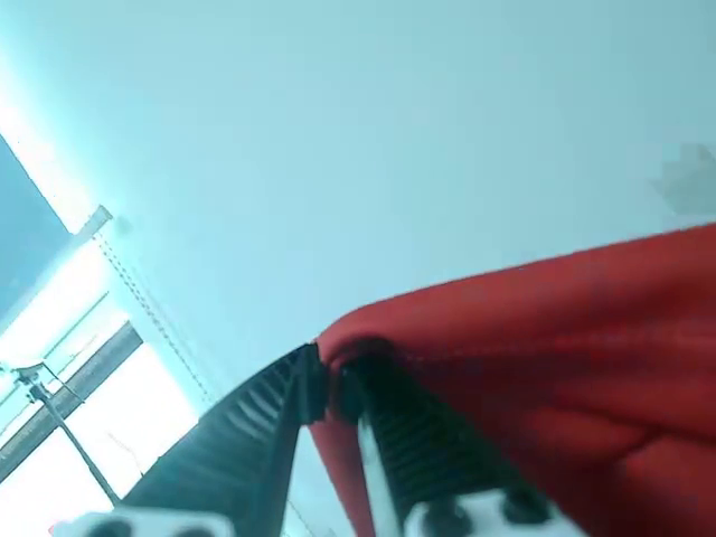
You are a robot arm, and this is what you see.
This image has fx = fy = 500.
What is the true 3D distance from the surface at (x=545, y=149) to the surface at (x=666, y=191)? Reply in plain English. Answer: Just about 12.9 centimetres.
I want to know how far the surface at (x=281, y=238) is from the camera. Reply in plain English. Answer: About 71.9 centimetres from the camera.
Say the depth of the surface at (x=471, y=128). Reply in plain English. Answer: 57.9 centimetres from the camera.
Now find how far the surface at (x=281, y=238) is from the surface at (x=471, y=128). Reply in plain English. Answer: Estimated: 30.1 centimetres.
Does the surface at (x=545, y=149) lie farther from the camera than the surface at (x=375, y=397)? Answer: Yes
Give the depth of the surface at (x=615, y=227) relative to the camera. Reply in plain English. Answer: About 55.3 centimetres.
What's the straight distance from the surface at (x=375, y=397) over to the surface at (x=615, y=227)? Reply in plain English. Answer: About 52.8 centimetres apart.
